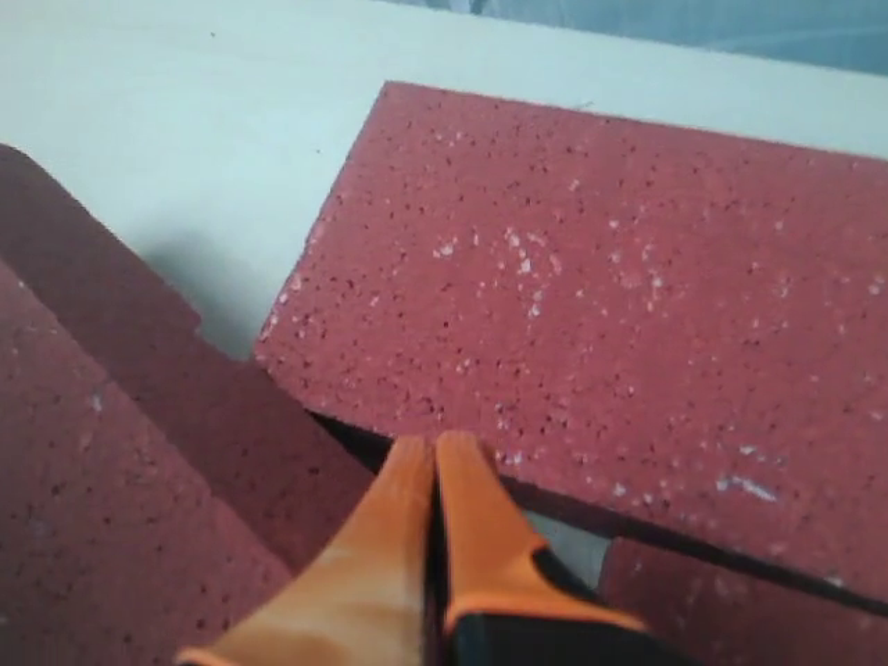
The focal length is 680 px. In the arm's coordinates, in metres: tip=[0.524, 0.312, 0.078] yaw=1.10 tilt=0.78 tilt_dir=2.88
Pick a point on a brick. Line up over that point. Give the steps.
Brick: at (643, 304)
Spot straight below the gripper: (475, 514)
Error right in the picture ≈ 0.044 m
Error up in the picture ≈ 0.054 m
Picture right, in the arm's axes = (cos(yaw), sin(yaw)) = (cos(1.10), sin(1.10)) = (0.454, 0.891)
Picture up, in the arm's axes = (-sin(yaw), cos(yaw)) = (-0.891, 0.454)
Move = error right * picture right + error up * picture up = 0.044 * (0.454, 0.891) + 0.054 * (-0.891, 0.454) = (-0.028, 0.064) m
New position = tip + move = (0.524, 0.312) + (-0.028, 0.064) = (0.496, 0.376) m
Distance to move = sqrt((-0.028)^2 + 0.064^2) = 0.070 m
Lined up to begin with (within 0.02 m)? 0.070 >= 0.02, so no
